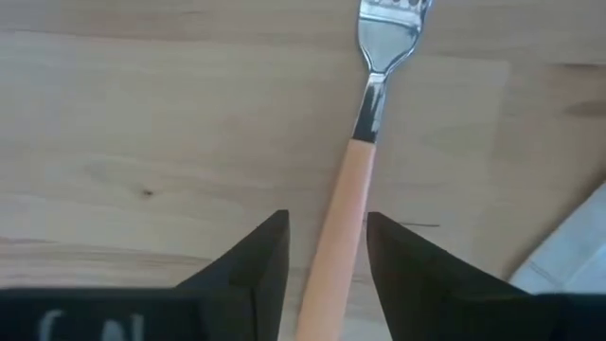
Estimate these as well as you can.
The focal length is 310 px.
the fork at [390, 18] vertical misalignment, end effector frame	up 6.8 cm
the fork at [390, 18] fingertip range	7.9 cm
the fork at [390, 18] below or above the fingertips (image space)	above
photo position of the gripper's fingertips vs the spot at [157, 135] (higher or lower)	lower
